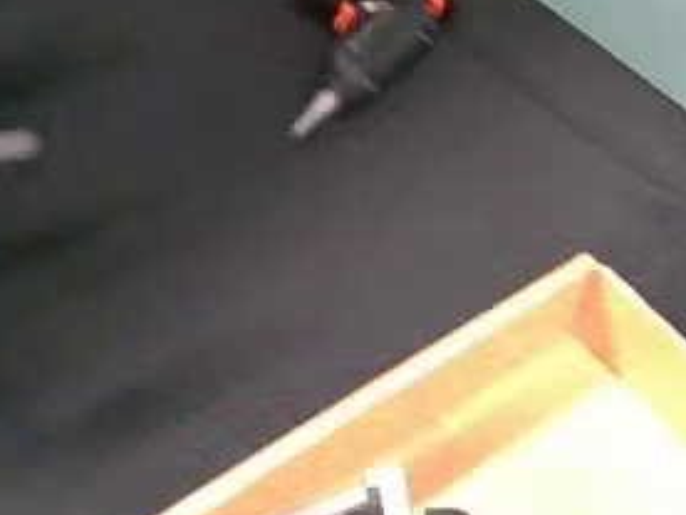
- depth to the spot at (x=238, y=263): 376 mm
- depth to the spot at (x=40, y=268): 368 mm
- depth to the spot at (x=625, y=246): 389 mm
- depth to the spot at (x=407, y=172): 409 mm
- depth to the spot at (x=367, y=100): 425 mm
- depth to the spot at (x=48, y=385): 339 mm
